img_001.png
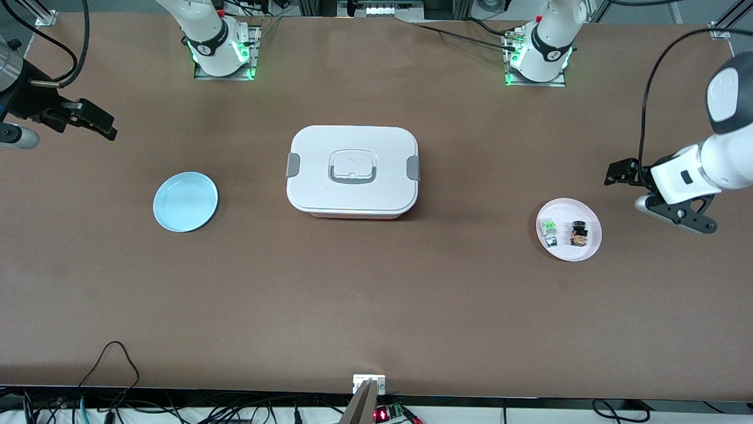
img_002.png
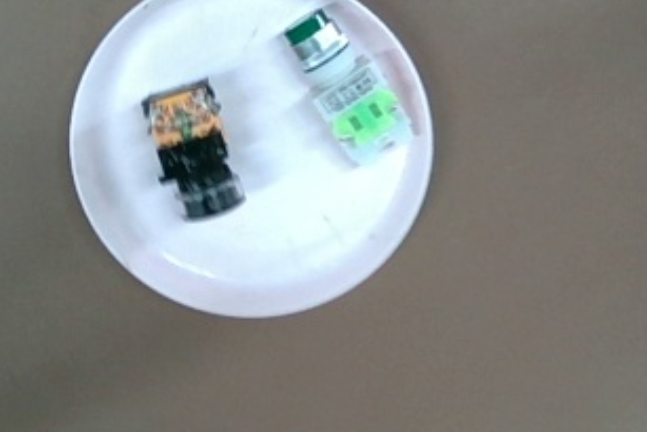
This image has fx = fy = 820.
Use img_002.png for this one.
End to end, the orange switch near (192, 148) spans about 67 mm.
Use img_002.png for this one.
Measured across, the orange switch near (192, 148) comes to 34 mm.
